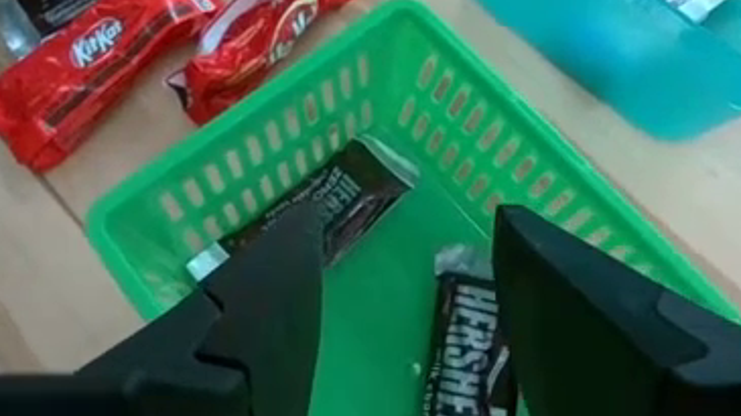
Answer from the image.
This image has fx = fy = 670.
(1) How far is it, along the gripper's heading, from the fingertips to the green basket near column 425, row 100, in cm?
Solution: ~10.9 cm
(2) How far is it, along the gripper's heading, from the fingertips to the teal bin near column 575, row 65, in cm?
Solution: ~14.7 cm
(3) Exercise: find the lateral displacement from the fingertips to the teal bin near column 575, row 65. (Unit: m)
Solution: 0.069 m to the right
